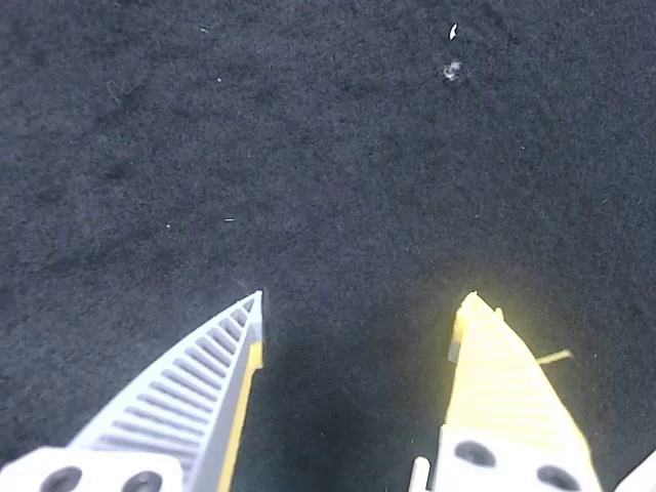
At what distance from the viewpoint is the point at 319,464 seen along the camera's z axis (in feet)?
0.514

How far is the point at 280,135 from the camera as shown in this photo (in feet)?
0.557

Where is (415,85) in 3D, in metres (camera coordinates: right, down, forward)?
(0.040, -0.062, 0.188)

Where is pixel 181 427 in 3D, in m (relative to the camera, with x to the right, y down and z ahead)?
(-0.024, 0.034, 0.085)

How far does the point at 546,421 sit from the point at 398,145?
0.120 metres

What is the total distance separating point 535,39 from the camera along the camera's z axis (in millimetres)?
208

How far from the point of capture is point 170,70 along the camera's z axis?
16.3 centimetres

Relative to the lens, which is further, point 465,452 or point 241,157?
point 241,157

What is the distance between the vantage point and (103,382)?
14.3cm

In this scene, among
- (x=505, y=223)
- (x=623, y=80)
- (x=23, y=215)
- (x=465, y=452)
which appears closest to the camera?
(x=465, y=452)

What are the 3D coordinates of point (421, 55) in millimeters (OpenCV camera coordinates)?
(43, -75, 191)

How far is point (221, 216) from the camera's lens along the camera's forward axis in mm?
160

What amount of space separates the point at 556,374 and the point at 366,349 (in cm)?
8.1

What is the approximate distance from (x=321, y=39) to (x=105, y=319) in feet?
0.416

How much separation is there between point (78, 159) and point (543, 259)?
0.582ft

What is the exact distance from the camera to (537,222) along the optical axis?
193 millimetres

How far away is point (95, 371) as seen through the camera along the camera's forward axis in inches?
5.62

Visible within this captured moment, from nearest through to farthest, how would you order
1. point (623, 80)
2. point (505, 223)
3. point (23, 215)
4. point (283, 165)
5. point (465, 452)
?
point (465, 452) → point (23, 215) → point (283, 165) → point (505, 223) → point (623, 80)

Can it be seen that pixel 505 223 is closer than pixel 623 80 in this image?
Yes

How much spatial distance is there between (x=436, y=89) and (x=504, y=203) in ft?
0.178

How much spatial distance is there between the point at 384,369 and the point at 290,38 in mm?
128

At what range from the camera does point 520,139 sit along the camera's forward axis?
0.647ft

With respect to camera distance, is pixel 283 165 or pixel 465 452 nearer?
pixel 465 452
